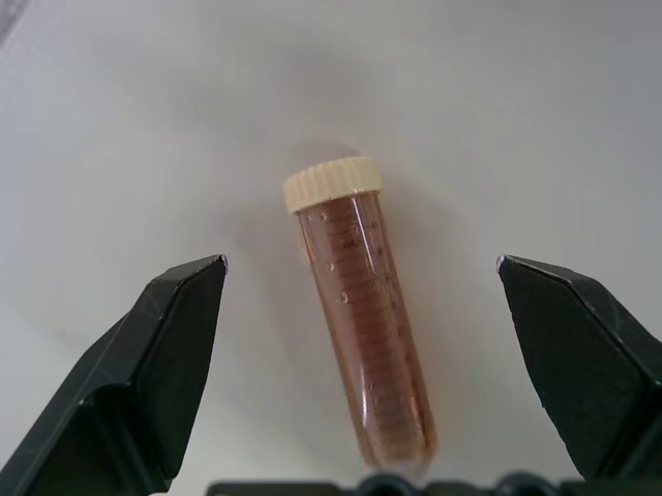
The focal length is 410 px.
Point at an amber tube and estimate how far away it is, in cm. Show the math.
Position in the image: (343, 226)
Edge pixels: (330, 329), (405, 312)
Size in the image = √((405 - 330)² + (329 - 312)²) = 77 px
Real size ≈ 2.5 cm
Depth = focal length · real size / size in the image = 410 · 2.5 / 77 = 13.3 cm
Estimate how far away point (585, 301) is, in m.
0.07
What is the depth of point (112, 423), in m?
0.06
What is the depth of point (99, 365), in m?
0.06
